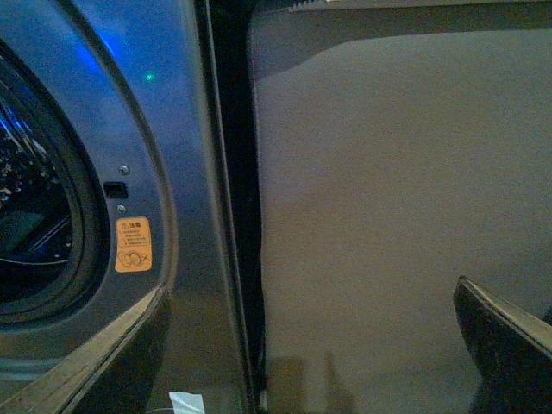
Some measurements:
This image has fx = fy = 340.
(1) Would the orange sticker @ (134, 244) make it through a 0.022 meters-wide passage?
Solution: Nope
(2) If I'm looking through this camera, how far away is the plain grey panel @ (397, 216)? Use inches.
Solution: Roughly 11.7 inches
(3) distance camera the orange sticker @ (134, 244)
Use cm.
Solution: Roughly 31.5 centimeters
